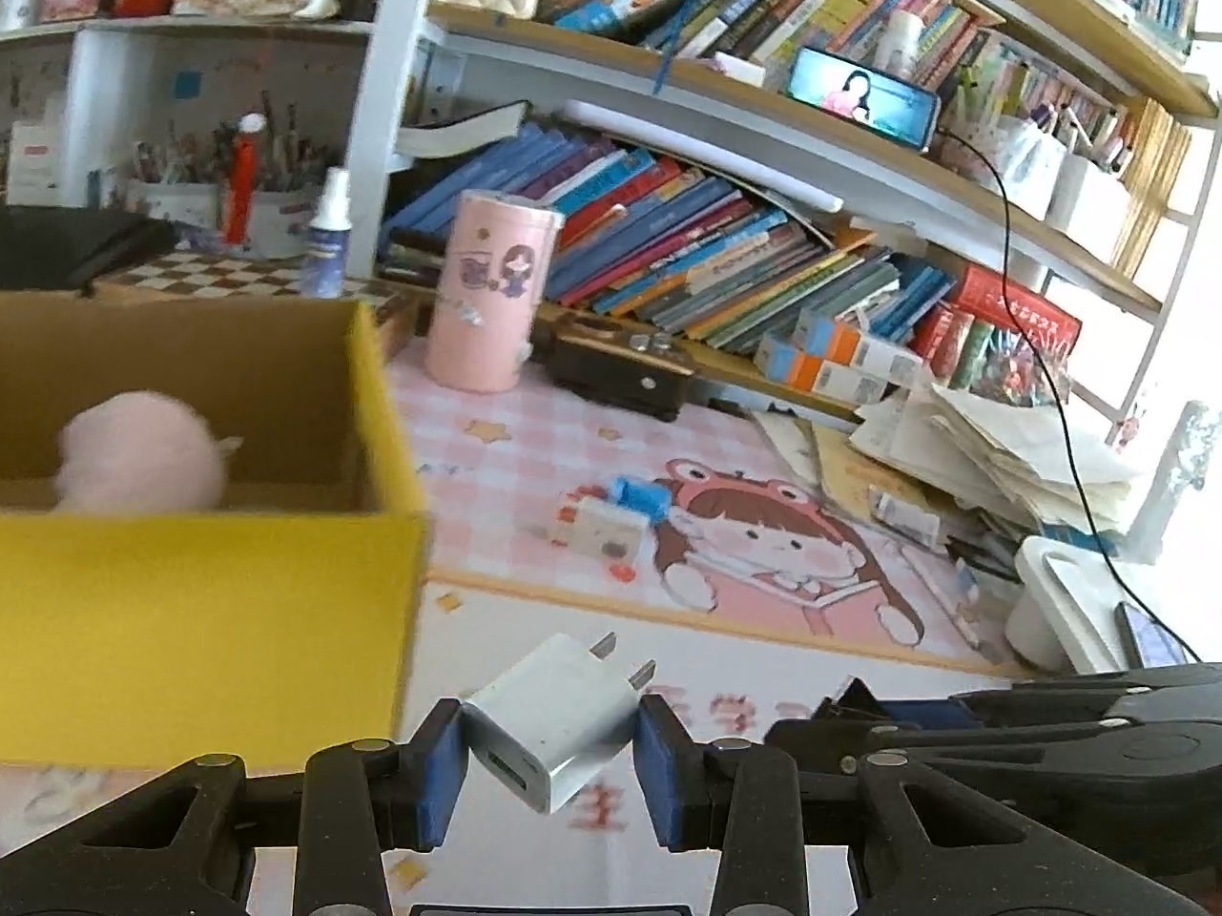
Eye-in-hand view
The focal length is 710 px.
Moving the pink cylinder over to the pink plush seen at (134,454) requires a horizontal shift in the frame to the left.
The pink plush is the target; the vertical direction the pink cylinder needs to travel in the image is down.
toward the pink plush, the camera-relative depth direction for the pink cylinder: closer
